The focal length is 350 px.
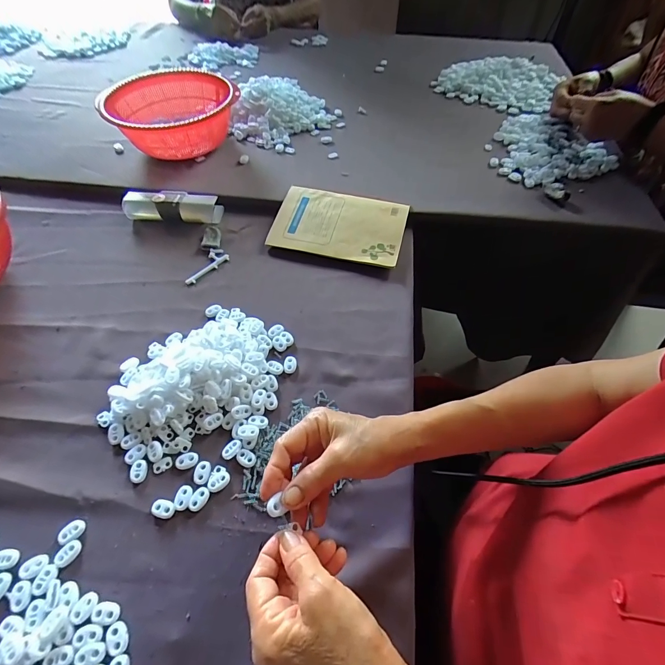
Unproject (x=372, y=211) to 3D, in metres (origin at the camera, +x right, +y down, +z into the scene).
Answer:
(0.069, -0.203, 0.585)

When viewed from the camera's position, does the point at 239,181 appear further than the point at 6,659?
Yes

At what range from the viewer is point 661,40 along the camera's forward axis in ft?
2.373

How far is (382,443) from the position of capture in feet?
0.924

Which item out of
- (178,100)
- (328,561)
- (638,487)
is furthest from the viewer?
(178,100)

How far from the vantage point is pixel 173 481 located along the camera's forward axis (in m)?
0.369

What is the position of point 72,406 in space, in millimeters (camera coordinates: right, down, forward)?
(-304, 86, 421)

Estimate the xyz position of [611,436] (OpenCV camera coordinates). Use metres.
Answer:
(0.210, 0.078, 0.259)

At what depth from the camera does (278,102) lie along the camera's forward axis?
76.0cm

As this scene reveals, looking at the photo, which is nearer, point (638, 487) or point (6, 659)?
point (638, 487)

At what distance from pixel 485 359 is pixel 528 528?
0.757 meters

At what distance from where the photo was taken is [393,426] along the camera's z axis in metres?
0.295

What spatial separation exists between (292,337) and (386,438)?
0.715ft

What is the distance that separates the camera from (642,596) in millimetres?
200

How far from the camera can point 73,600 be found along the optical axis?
1.032ft

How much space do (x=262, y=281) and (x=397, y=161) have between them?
71.9cm

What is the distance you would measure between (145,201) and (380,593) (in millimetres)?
637

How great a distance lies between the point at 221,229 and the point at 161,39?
3.287 ft

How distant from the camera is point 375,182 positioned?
3.671 feet

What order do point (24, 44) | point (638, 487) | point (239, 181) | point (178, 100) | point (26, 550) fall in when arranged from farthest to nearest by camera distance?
1. point (24, 44)
2. point (178, 100)
3. point (239, 181)
4. point (26, 550)
5. point (638, 487)

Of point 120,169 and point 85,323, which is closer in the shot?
point 85,323

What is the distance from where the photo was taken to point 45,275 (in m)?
0.546

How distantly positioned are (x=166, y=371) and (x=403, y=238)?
0.385 meters
